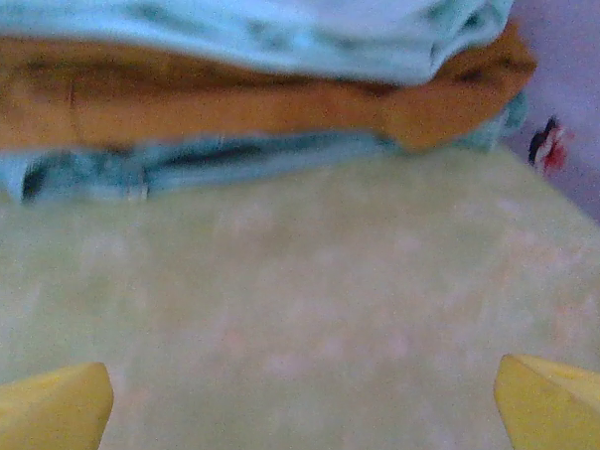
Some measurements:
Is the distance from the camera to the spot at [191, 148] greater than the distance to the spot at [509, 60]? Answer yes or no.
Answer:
no
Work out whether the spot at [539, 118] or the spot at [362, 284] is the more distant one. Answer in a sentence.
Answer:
The more distant is the spot at [539, 118].
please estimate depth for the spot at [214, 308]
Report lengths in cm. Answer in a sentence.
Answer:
It's 17.6 cm away.
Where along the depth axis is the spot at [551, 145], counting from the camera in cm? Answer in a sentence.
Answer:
The spot at [551, 145] sits about 31.8 cm away.
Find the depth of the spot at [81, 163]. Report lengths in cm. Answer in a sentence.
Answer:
It's 20.7 cm away.
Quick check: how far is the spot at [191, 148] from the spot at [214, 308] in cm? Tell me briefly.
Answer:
About 8.8 cm, straight-line.
